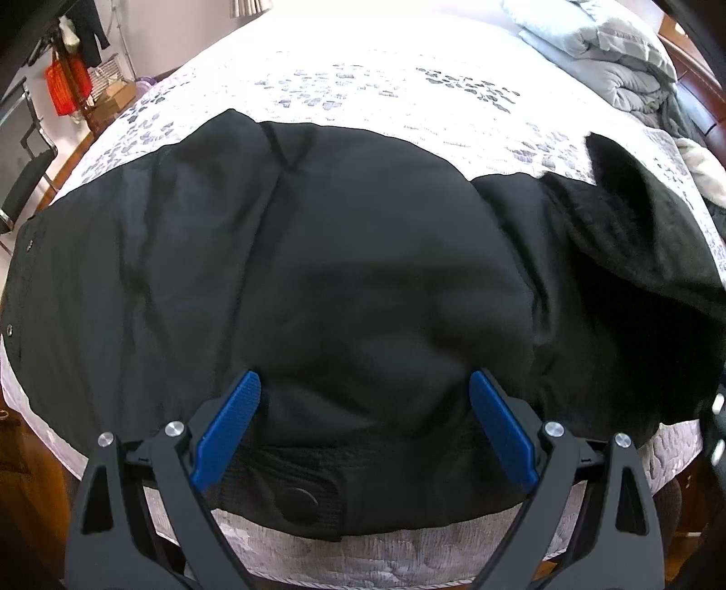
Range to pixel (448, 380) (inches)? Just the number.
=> 4.2
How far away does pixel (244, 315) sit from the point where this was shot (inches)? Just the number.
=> 4.5
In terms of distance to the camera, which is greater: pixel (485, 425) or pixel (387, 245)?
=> pixel (387, 245)
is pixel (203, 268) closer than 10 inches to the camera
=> Yep.
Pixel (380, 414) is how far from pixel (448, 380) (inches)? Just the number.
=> 1.2
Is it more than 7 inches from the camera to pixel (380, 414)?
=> Nope.
